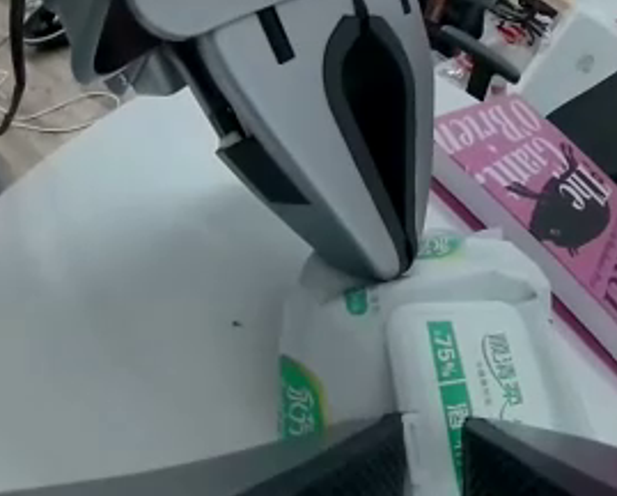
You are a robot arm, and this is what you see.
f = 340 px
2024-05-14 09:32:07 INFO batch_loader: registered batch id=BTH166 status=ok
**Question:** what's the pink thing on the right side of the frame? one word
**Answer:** Book

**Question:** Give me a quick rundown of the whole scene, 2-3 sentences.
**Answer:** A grey and black robot gripper is reaching down to a white pack with green labels on a white table. A pink book lies to the right of the pack, and part of the floor with a cable shows at the top left. Dark gripper fingers are visible along the bottom edge.

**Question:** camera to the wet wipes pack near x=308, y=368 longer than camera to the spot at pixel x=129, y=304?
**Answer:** no

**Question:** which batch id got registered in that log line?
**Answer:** The registered batch id is BTH166.

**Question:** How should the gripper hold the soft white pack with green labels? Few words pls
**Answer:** Gently, without squeezing hard

